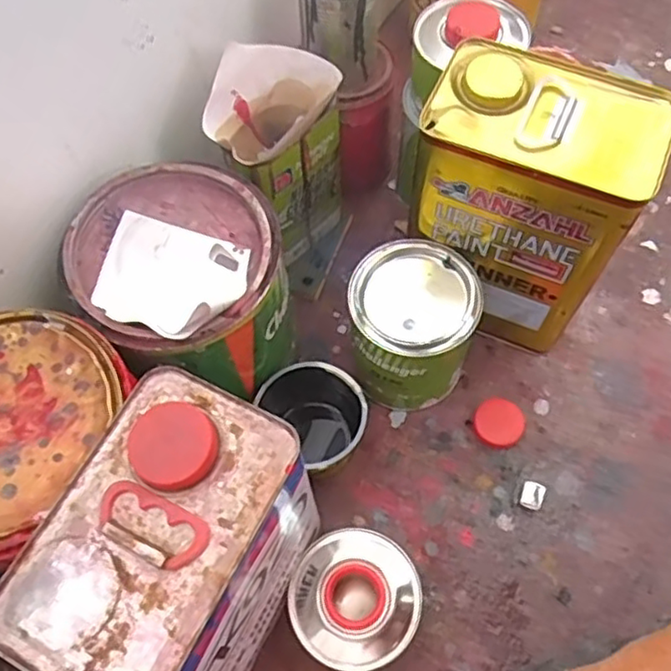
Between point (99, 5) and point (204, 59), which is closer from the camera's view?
point (99, 5)

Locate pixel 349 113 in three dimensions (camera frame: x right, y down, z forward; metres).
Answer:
(0.013, -0.213, 0.629)

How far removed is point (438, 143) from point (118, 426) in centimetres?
28.5

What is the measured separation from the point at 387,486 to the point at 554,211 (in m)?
0.28

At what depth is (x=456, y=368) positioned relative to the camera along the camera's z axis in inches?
25.27

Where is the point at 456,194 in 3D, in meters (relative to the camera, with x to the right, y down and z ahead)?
(0.092, -0.107, 0.494)

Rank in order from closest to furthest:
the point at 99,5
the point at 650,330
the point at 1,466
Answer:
the point at 1,466, the point at 99,5, the point at 650,330

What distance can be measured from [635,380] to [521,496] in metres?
0.17

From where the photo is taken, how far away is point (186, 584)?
33.3cm

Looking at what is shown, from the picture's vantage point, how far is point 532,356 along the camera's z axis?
0.65 metres

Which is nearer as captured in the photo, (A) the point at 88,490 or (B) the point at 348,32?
(A) the point at 88,490

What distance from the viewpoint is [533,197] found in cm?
46.2

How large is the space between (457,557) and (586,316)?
0.916 feet

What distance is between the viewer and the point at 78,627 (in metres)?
0.33

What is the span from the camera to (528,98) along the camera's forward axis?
18.94 inches

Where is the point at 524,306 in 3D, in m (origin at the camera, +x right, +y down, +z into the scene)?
(0.168, -0.026, 0.581)

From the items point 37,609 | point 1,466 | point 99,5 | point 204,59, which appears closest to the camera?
point 37,609

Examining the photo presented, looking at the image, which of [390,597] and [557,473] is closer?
[390,597]

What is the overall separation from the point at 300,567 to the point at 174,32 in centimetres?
43.7

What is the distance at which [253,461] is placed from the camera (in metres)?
0.36

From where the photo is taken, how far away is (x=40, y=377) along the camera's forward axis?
439 mm

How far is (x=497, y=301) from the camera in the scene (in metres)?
0.59

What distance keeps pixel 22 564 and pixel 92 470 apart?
57 mm
